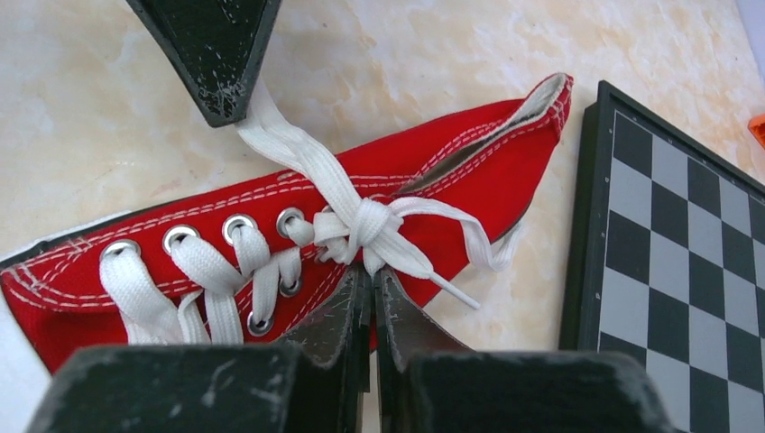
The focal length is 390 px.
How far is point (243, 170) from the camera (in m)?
0.170
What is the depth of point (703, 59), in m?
0.354
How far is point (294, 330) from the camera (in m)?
0.085
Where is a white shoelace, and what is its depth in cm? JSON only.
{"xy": [357, 225], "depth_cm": 12.2}
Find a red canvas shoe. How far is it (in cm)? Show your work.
Pixel: (405, 205)
Edge pixels: (33, 246), (541, 175)
Apparent size = √((541 - 33)² + (246 - 175)²) = 513 px
Real size ≈ 18.5 cm
Depth = focal length · real size / apparent size = 390 · 18.5 / 513 = 14.1 cm
